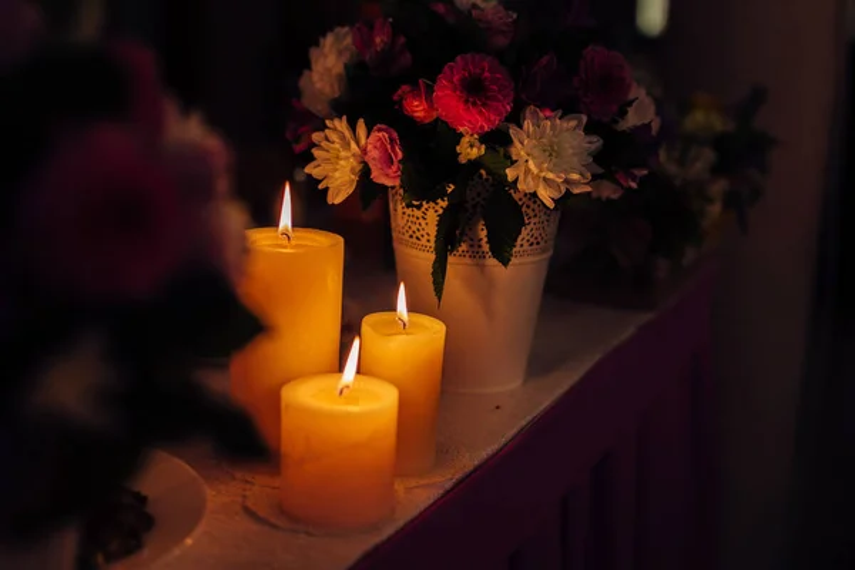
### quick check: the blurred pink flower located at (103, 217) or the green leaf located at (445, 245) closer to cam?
It's the blurred pink flower.

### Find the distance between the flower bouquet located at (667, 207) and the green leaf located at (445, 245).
The distance is about 37.1 centimeters.

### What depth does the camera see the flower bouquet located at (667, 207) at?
That's 148.9 centimeters.

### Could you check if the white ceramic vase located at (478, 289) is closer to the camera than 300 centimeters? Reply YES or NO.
YES

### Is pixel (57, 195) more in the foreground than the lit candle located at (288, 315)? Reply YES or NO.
YES

